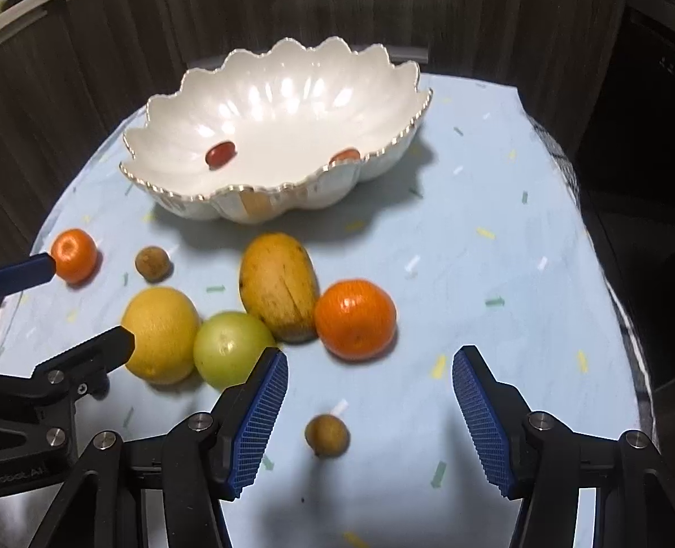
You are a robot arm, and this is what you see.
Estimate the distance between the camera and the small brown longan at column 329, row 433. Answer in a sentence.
The depth is 16.0 cm.

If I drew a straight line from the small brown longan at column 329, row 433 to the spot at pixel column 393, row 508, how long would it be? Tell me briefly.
roughly 5.4 cm

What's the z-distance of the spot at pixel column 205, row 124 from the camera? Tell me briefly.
Close to 34.4 cm.

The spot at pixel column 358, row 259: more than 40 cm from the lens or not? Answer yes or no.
no

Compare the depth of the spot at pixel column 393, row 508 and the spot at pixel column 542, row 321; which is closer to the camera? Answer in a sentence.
It looks like the spot at pixel column 393, row 508 is nearer.

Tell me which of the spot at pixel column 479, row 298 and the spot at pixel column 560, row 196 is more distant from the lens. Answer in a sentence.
I think the spot at pixel column 560, row 196.

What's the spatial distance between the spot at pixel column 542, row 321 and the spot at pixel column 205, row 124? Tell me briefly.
37.5 cm or so.

